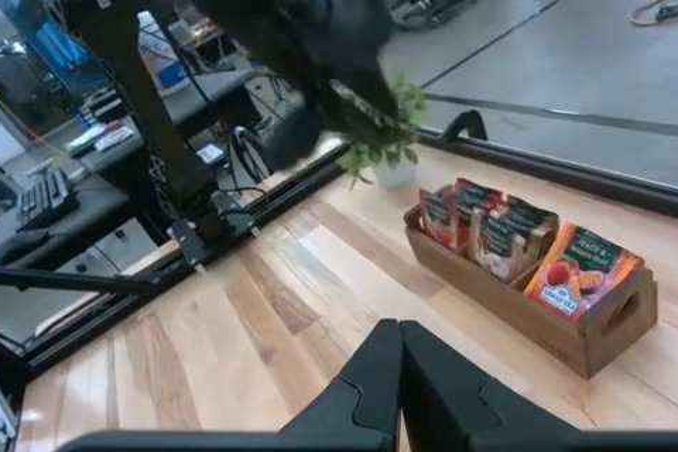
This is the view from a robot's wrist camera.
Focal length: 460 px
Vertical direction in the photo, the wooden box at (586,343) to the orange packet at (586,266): up.
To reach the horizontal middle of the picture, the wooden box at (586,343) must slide left.
